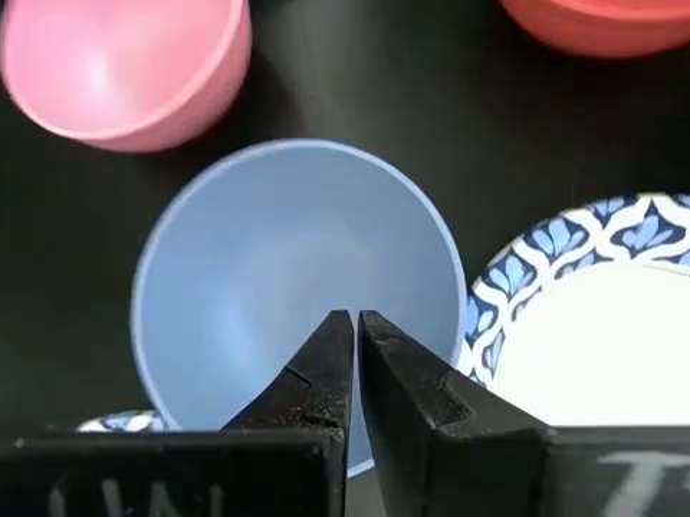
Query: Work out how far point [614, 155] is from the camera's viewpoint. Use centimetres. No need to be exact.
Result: The depth is 26 centimetres.
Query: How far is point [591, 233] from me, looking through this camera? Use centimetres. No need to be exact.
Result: 21 centimetres from the camera.
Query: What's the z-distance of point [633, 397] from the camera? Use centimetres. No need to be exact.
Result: Depth: 23 centimetres.
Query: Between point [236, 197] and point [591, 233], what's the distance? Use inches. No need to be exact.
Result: Close to 6 inches.
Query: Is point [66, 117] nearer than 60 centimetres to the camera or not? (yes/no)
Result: Yes.
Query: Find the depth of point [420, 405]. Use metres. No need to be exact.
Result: 0.07 metres, roughly.
